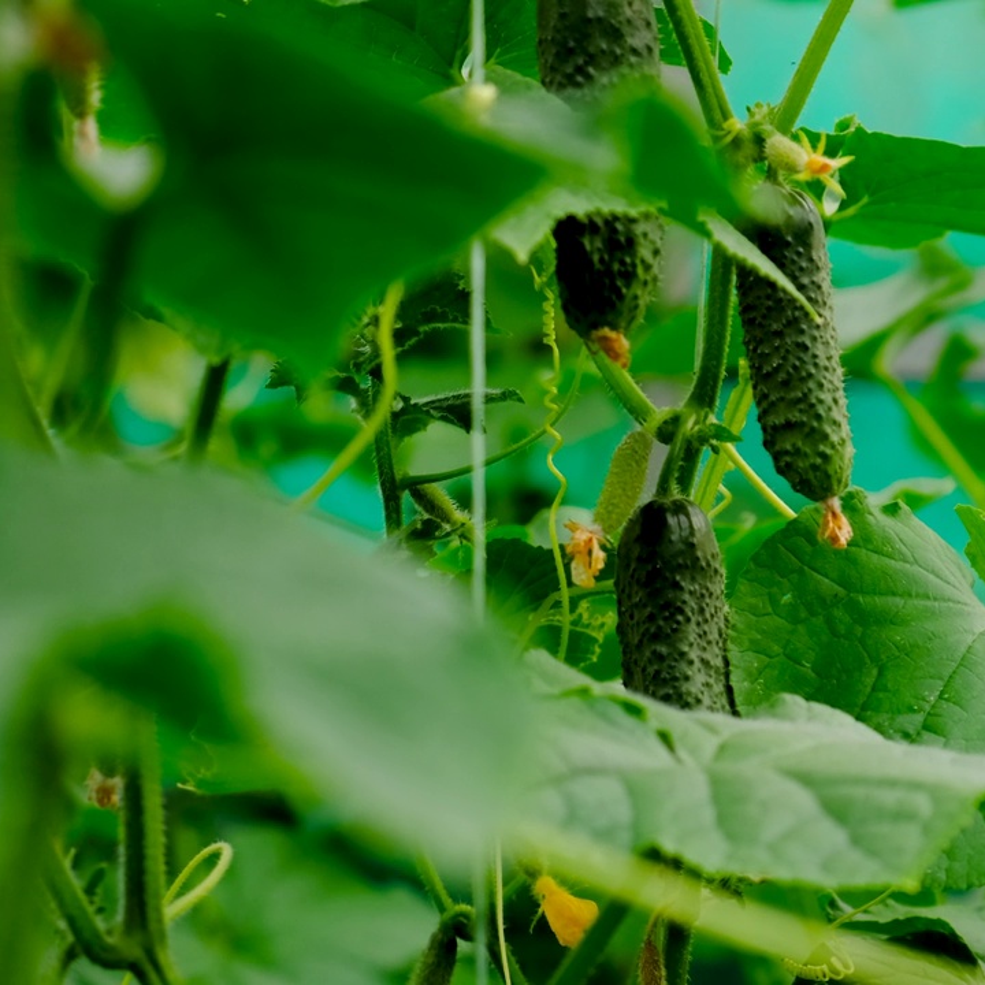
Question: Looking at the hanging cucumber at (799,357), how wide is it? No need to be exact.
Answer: 27 mm

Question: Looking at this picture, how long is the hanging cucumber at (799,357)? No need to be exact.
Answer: 109 mm

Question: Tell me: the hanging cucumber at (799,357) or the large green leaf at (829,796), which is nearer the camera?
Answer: the large green leaf

